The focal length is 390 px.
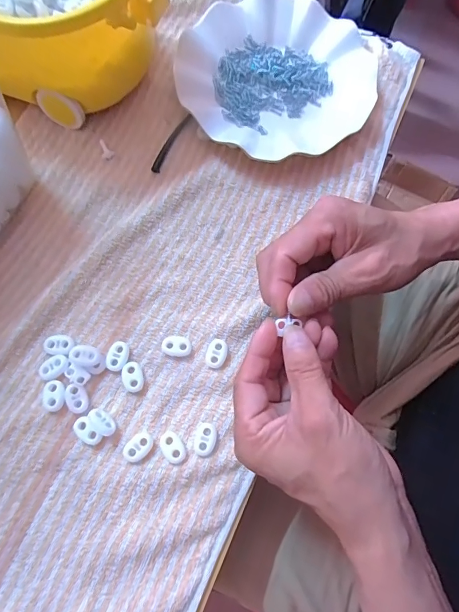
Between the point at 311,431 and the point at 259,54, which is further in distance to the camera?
the point at 259,54

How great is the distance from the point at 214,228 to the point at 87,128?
0.150 m

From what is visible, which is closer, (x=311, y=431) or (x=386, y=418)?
(x=311, y=431)

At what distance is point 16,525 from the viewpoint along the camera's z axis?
0.268 metres

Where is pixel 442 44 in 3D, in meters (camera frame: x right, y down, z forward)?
(0.573, -0.704, 1.061)

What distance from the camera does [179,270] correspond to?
12.80 inches

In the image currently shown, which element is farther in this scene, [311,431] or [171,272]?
[171,272]

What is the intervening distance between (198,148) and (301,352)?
219mm

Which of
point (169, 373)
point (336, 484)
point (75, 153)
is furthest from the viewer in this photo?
point (75, 153)

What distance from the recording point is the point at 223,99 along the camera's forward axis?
0.367 meters

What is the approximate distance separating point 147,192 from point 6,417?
20.9 cm

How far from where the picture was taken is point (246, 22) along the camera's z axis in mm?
388

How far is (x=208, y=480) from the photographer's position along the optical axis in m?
0.278

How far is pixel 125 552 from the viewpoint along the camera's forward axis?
0.861ft

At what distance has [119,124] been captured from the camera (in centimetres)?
36.2

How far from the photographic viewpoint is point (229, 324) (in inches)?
12.16

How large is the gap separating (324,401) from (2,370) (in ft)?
0.765

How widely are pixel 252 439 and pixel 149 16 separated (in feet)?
1.008

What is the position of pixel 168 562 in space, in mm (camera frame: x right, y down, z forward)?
(-41, 172, 264)

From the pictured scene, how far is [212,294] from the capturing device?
1.052ft

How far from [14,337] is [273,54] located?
34.8cm

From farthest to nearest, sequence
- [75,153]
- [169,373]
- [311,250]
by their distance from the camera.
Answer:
[75,153]
[169,373]
[311,250]

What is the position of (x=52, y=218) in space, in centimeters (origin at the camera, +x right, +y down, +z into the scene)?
(-14.9, -7.3, 33.1)
